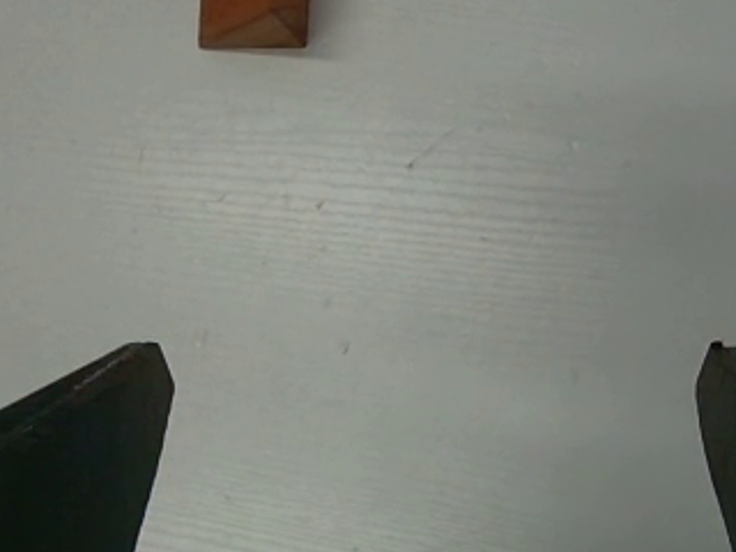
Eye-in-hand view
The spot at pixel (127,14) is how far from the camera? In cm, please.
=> 34.4 cm
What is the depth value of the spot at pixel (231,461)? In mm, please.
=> 325 mm
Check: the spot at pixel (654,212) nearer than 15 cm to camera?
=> No
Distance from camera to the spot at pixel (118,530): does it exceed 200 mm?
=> No
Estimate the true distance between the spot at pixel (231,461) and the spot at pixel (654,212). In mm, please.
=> 170 mm
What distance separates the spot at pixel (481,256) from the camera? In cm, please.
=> 31.2 cm
